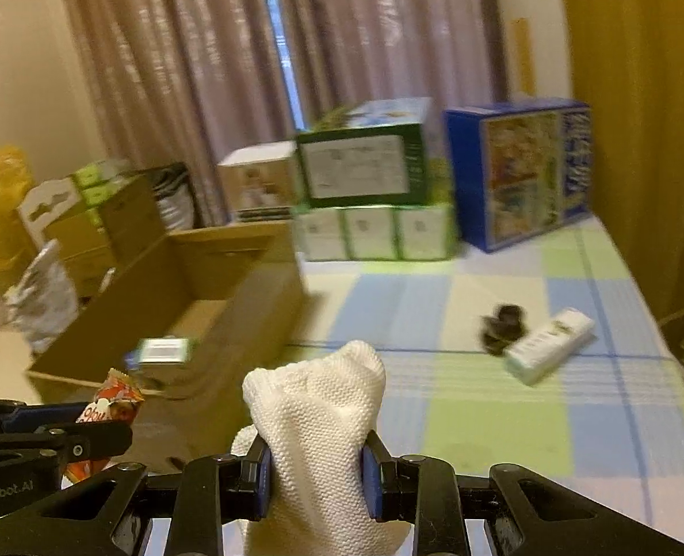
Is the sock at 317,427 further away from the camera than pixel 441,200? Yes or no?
no

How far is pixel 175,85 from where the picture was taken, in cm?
approximately 162.1 centimeters

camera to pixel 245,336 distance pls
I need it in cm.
approximately 45.0 centimeters

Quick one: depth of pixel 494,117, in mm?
approximately 585 millimeters

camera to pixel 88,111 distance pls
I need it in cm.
approximately 180.8 centimeters

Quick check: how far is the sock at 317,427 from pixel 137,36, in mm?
approximately 2063 millimeters

